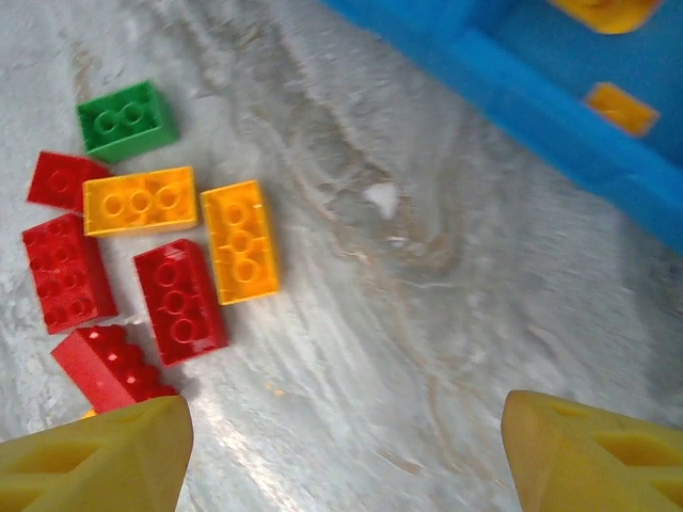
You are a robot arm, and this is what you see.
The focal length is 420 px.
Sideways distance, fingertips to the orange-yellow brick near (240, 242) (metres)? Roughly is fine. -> Left: 0.06 m.
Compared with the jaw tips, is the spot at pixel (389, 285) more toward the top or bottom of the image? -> Top.
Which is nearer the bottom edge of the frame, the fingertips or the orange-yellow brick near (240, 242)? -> The fingertips.
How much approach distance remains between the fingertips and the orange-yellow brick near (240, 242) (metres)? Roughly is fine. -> 0.14 m.
